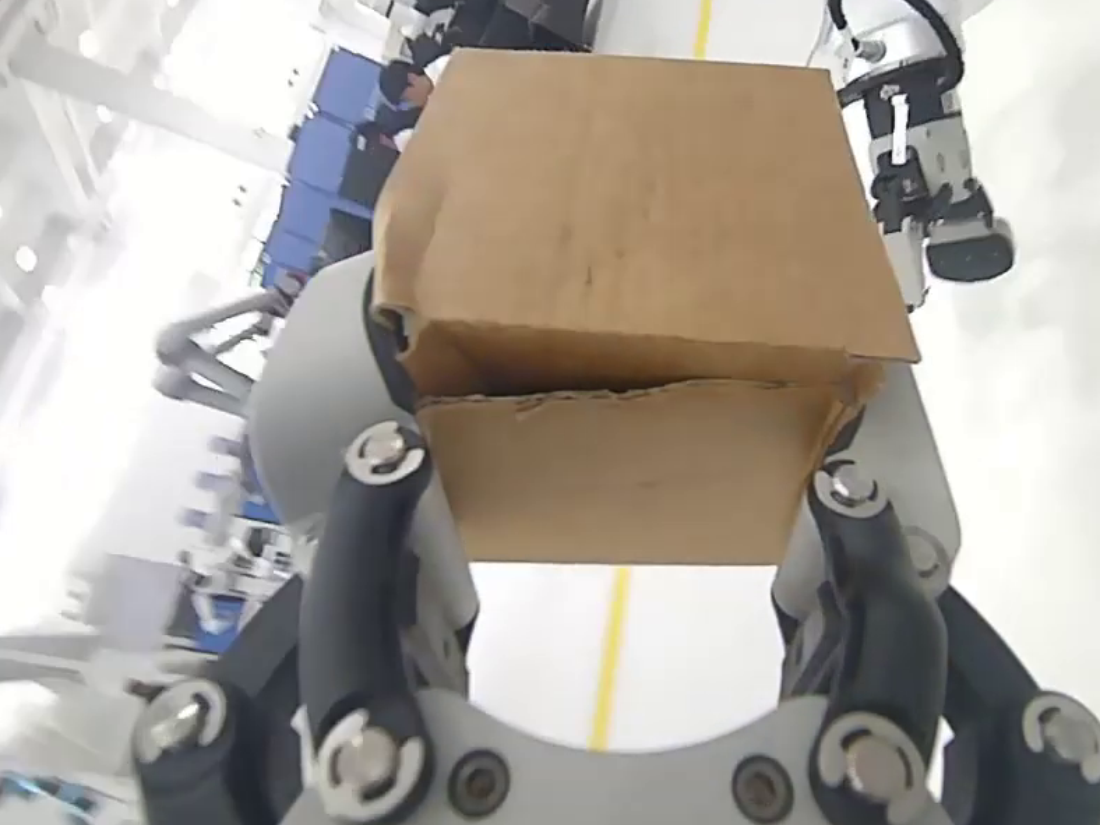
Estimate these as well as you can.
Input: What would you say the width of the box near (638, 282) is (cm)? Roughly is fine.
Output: 8
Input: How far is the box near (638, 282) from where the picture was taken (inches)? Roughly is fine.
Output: 4
